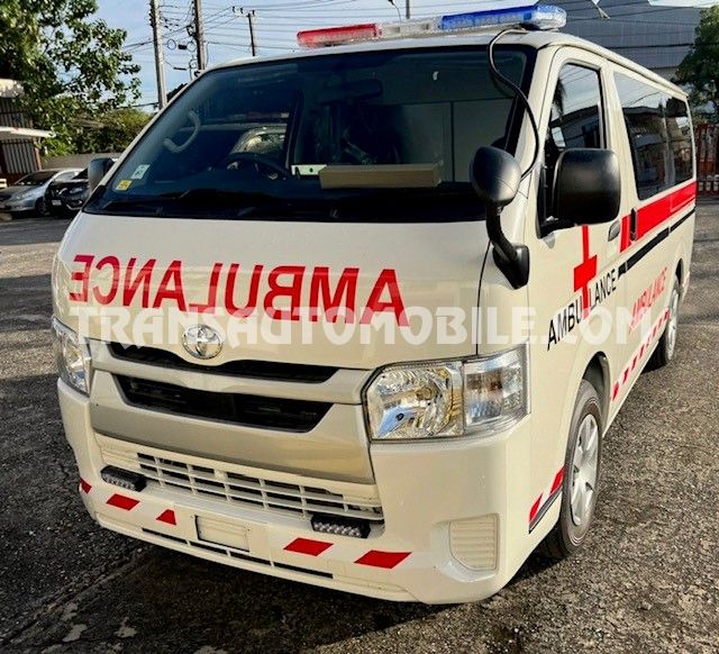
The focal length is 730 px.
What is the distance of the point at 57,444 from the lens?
4176 millimetres

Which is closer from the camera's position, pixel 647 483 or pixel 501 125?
pixel 501 125

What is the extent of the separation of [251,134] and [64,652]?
2079mm

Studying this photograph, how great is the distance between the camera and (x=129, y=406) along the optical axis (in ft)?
7.77

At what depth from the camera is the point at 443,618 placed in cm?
257

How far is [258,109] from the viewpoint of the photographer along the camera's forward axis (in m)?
3.13

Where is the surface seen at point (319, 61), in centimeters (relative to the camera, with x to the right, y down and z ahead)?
(-17, -110, 303)

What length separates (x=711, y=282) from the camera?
816 centimetres

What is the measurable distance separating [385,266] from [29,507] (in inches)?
95.4

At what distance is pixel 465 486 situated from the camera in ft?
6.73

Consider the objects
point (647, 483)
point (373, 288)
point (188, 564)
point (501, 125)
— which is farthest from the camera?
point (647, 483)

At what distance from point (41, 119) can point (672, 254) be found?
2518 centimetres

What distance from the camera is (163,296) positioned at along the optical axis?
226cm

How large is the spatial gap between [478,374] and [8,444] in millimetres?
3281

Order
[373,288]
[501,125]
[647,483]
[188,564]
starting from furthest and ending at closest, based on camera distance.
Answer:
[647,483] → [188,564] → [501,125] → [373,288]

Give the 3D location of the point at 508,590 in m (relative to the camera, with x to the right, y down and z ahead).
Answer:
(0.55, 0.98, 2.71)

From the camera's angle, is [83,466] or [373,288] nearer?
[373,288]

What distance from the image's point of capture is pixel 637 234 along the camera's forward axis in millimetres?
3424

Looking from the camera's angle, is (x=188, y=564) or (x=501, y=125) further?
(x=188, y=564)

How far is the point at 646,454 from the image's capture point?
12.5ft

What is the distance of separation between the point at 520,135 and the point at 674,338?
3.62 m

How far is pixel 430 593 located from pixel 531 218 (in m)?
1.17

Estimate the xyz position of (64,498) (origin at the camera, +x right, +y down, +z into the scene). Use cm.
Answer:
(-144, 84, 356)
